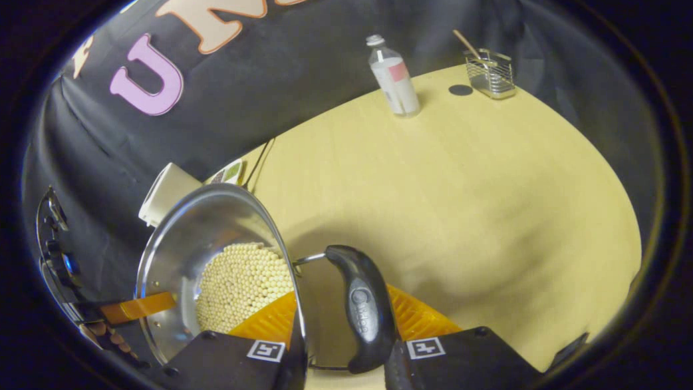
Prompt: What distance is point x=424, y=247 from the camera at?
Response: 23.5 centimeters

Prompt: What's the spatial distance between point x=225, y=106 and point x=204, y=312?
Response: 52.8 centimeters

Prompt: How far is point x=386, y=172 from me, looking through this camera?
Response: 32.5 centimeters

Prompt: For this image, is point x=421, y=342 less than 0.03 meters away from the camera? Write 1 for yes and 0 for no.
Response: 0

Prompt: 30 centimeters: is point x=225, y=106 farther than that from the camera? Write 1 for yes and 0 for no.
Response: 1

